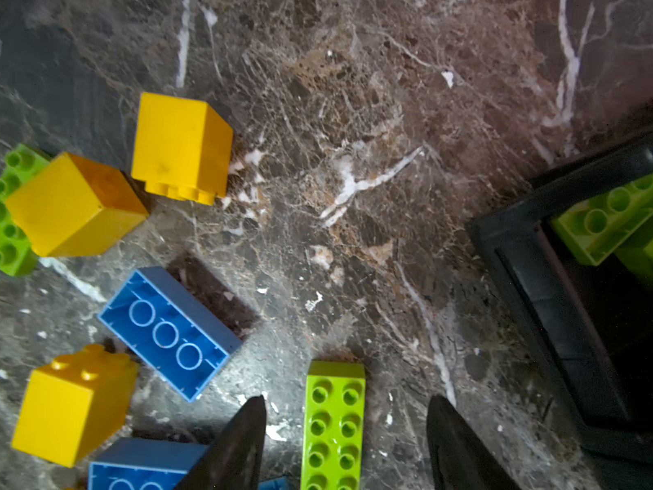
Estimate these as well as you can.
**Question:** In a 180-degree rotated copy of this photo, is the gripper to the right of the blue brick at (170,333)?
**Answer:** no

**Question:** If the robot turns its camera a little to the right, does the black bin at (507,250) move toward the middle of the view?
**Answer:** yes

